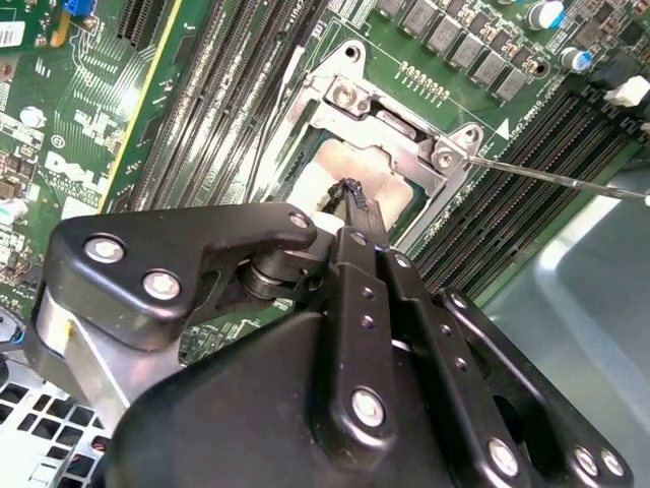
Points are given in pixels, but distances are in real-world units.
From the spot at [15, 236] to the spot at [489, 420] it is 206 mm.
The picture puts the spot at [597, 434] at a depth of 92 mm.
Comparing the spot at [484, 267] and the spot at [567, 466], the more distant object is the spot at [484, 267].
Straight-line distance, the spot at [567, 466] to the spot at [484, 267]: 117 mm.
